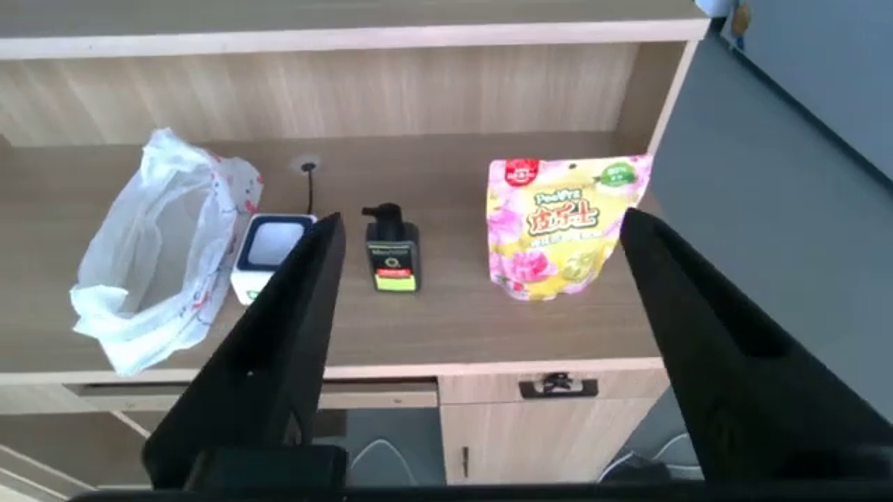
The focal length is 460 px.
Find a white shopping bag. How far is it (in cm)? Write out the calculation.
Location: (156, 265)
Edge pixels: (112, 362), (215, 156)
Size in the image = sqrt((215 - 112)^2 + (362 - 156)^2) = 230 px
True size ≈ 29.9 cm
Distance = focal length * true size / size in the image = 460 * 29.9 / 230 = 59.8 cm
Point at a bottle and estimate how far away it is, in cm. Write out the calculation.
Location: (392, 234)
Edge pixels: (368, 251), (418, 245)
Size in the image = sqrt((418 - 368)^2 + (251 - 245)^2) = 50 px
True size ≈ 6.1 cm
Distance = focal length * true size / size in the image = 460 * 6.1 / 50 = 56.1 cm
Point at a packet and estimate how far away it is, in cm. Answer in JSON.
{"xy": [560, 201], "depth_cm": 50.0}
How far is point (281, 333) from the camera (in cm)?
8.8
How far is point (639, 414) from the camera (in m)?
0.73
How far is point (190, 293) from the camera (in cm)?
53.8
